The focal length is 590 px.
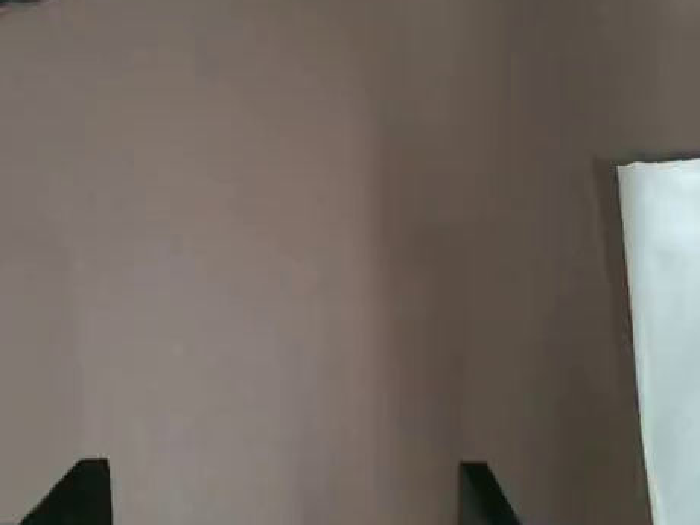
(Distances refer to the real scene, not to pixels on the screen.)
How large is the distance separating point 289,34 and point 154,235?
0.240 m

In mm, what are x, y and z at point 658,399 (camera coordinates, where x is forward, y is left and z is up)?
(605, -310, -138)

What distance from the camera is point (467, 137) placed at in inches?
23.56

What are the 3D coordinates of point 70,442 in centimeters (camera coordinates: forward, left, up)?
(57.0, 28.0, -18.0)

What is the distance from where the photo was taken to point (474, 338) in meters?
0.598

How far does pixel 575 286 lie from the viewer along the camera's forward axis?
1.985 feet

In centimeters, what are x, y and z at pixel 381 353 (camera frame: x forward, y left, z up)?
(59.1, -3.1, -9.1)

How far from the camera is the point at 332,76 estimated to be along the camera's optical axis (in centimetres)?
59.0

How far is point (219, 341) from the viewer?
0.580 metres

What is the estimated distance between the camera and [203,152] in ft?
1.905

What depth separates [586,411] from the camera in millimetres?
605

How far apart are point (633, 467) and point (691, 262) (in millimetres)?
216

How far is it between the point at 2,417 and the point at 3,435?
0.019 metres

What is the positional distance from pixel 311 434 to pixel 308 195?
0.783 feet

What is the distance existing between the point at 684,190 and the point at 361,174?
324 millimetres

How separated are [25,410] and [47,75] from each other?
334 mm

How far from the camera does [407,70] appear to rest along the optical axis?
0.595 metres

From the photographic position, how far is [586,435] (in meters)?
0.605
